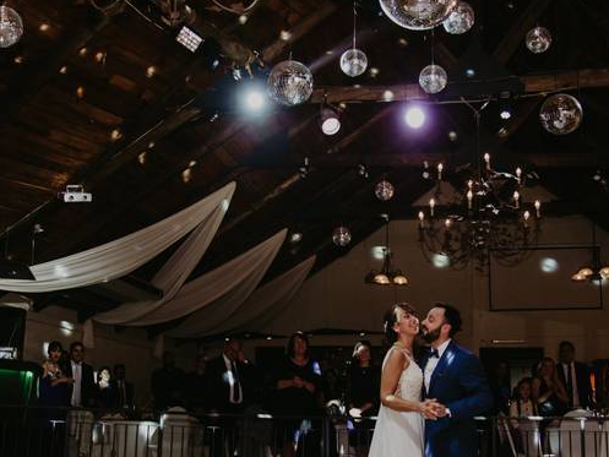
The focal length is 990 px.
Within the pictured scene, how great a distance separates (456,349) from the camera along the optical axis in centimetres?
521

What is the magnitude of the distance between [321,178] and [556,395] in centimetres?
654

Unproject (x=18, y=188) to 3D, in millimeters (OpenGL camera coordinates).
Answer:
(-3074, 432, -10711)

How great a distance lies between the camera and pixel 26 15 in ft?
28.1

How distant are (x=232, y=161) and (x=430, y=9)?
8.70 m

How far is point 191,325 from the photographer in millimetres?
16810

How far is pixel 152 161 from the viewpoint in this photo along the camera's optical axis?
11.9m

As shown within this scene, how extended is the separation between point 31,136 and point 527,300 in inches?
423

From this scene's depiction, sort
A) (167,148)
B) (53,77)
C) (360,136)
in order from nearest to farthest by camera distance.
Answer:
(53,77), (167,148), (360,136)

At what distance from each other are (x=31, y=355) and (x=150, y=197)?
3117mm

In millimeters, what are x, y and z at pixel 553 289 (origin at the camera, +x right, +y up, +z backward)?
(4563, -1124, -17982)

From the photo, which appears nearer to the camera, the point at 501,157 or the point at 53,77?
the point at 53,77

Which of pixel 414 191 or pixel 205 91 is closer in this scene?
pixel 205 91

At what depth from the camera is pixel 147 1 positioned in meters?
8.21

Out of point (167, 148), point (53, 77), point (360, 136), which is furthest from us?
point (360, 136)

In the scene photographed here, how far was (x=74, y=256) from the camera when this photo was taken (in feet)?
35.2

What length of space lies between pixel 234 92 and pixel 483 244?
3.58 m

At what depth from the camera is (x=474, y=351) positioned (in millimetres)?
17914

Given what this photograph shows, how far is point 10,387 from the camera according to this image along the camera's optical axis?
27.8 feet

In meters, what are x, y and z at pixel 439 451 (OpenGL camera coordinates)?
(0.70, -1.15, -5.05)

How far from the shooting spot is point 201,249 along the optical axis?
1174 cm

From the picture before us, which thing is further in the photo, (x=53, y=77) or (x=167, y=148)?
(x=167, y=148)

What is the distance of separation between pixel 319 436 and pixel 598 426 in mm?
2763
